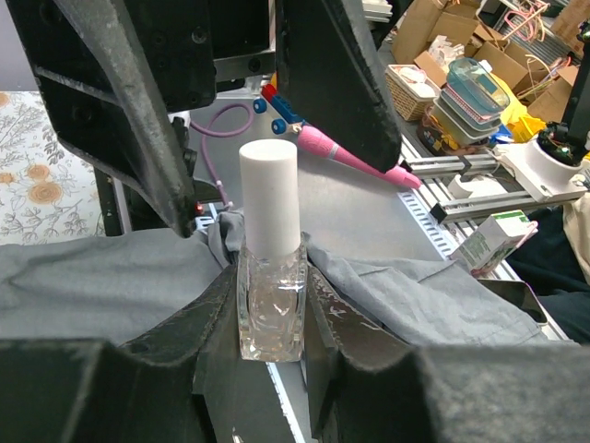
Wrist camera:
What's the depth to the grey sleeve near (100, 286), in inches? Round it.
About 16 in from the camera.
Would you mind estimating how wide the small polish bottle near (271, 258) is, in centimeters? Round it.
2 cm or so.
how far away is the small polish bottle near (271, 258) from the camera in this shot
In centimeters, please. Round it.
Approximately 11 cm.
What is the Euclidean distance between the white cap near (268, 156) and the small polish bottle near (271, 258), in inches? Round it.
Roughly 1 in.
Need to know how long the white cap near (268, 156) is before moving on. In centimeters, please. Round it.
My estimate is 3 cm.
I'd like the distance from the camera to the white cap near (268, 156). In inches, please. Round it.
4 in from the camera.
